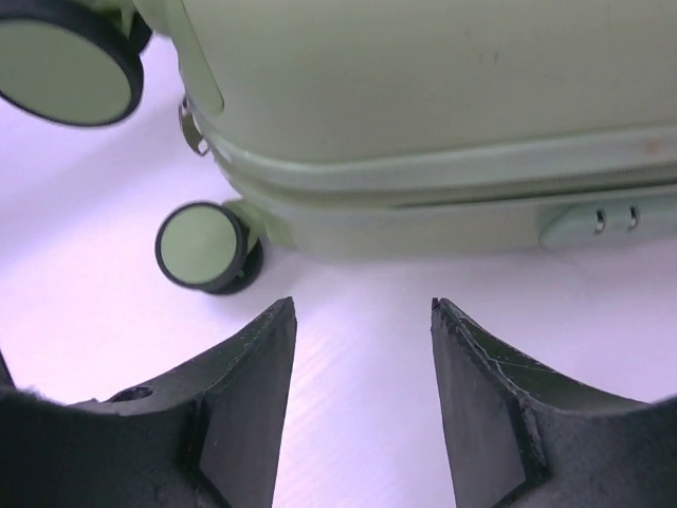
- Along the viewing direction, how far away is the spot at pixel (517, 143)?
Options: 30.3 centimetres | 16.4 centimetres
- 16.4 centimetres
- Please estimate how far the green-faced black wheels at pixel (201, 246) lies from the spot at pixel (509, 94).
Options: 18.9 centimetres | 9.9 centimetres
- 18.9 centimetres
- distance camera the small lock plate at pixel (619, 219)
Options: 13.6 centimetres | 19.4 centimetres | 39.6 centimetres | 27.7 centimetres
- 19.4 centimetres
